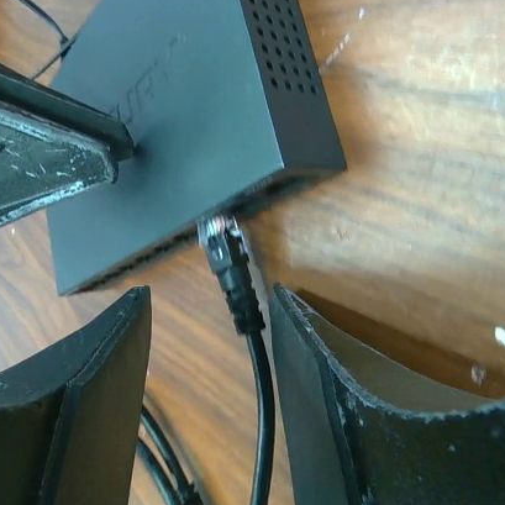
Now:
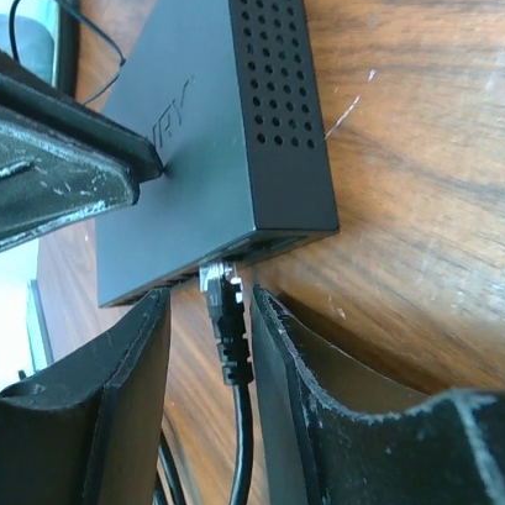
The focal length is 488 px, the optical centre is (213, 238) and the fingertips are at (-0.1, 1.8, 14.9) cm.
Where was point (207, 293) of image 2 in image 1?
[208, 249]
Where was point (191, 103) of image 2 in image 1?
[182, 59]
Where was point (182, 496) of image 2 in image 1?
[178, 465]
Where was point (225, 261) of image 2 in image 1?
[226, 213]
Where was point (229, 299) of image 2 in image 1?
[233, 250]
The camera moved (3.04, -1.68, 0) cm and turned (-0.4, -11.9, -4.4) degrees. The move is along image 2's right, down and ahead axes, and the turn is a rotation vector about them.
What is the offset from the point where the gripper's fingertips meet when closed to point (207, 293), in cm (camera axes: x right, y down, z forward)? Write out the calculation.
Match in image 1: (208, 249)
Lens distortion: small
Without the rotation = (208, 249) rotated by (0.4, 11.9, 4.4) degrees = (310, 249)
Shift in x = 310 - 207 = 103 px
Pixels from centre = 310 - 213 = 97 px
Depth = (focal length * move right - pixels from centre * move ahead) / shift = (488 * 3.04 - 97 * 0) / 103 = (1483.52 - 0) / 103 = 1483.52 / 103 = 14.4 cm
Right of the camera = (x - centre x) * depth / focal length = (207 - 213) * 14.4 / 488 = -0.2 cm
Down from the camera = (y - centre y) * depth / focal length = (293 - 238) * 14.4 / 488 = 1.6 cm
From the fingertips = (right, down, depth) - fingertips = (-0.2, 1.6, 14.4) - (-0.1, 1.8, 14.9) = (-0.1, -0.2, -0.5) cm
Would closing now pinch that exact spot? yes
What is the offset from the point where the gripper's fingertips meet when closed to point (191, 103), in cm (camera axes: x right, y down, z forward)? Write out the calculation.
Match in image 1: (182, 59)
Lens distortion: small
Without the rotation = (182, 59) rotated by (0.4, 11.9, 4.4) degrees = (298, 55)
Shift in x = 298 - 191 = 107 px
Pixels from centre = 298 - 213 = 85 px
Depth = (focal length * move right - pixels from centre * move ahead) / shift = (488 * 3.04 - 85 * 0) / 107 = (1483.52 - 0) / 107 = 1483.52 / 107 = 13.9 cm
Right of the camera = (x - centre x) * depth / focal length = (191 - 213) * 13.9 / 488 = -0.6 cm
Down from the camera = (y - centre y) * depth / focal length = (103 - 238) * 13.9 / 488 = -3.8 cm
From the fingertips = (right, down, depth) - fingertips = (-0.6, -3.8, 13.9) - (-0.1, 1.8, 14.9) = (-0.5, -5.6, -1.0) cm
Would closing now pinch that exact spot? no
